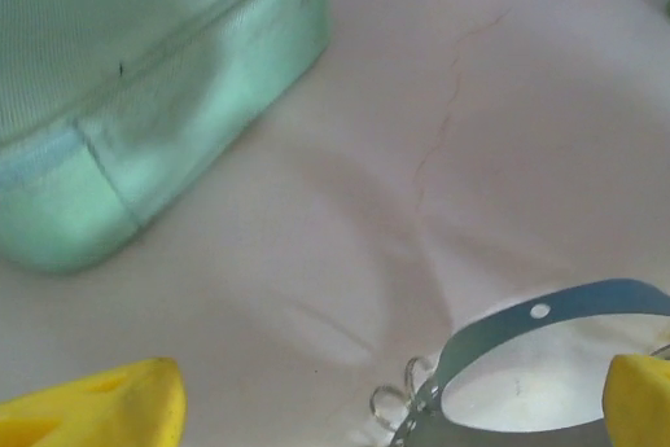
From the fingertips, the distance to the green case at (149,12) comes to twenty-three centimetres.
